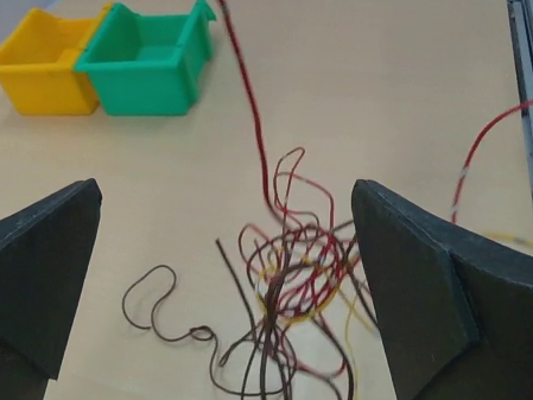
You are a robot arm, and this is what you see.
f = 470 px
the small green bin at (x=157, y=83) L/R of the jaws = left
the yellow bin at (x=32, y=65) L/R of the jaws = left
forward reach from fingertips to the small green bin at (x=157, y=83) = 286 millimetres
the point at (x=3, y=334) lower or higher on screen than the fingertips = lower
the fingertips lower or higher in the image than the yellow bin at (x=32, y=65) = lower
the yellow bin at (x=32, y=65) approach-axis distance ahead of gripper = 307 millimetres
